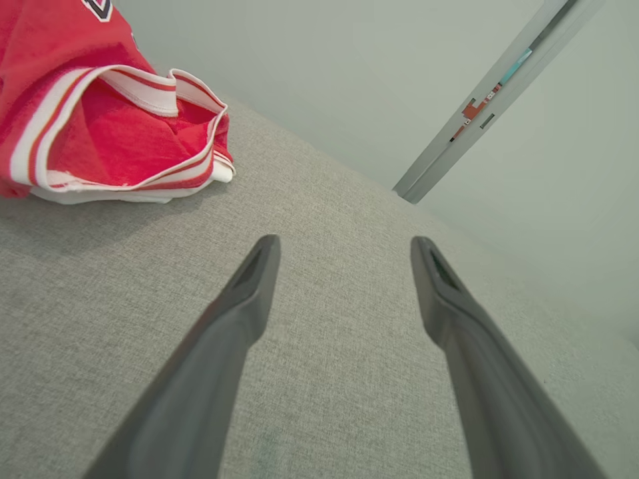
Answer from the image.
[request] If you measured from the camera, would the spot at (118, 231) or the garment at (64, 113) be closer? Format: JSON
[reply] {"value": "garment at (64, 113)"}
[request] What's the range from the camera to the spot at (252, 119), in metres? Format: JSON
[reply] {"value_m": 0.404}
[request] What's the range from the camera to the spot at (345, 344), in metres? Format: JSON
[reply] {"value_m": 0.232}
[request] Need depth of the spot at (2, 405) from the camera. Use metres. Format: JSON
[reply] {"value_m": 0.135}
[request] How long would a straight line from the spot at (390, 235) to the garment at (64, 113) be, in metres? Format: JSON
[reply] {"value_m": 0.292}
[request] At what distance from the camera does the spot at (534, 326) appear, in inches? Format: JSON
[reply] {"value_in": 15.2}
